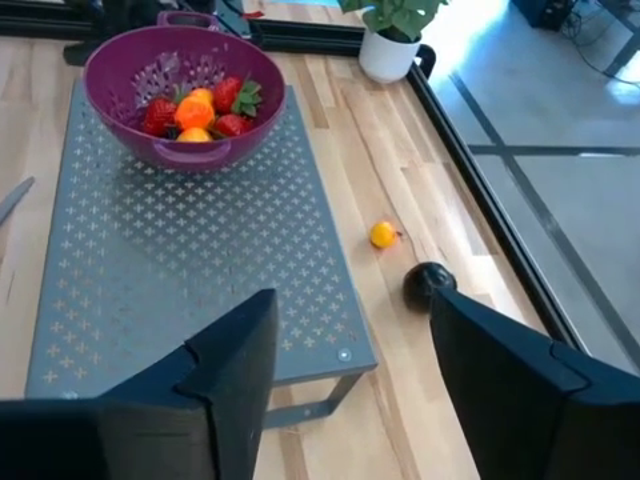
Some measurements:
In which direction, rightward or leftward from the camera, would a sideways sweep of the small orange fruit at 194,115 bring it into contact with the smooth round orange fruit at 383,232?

rightward

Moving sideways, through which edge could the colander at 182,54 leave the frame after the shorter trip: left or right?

left

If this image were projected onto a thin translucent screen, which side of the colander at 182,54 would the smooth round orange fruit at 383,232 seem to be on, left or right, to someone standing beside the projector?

right

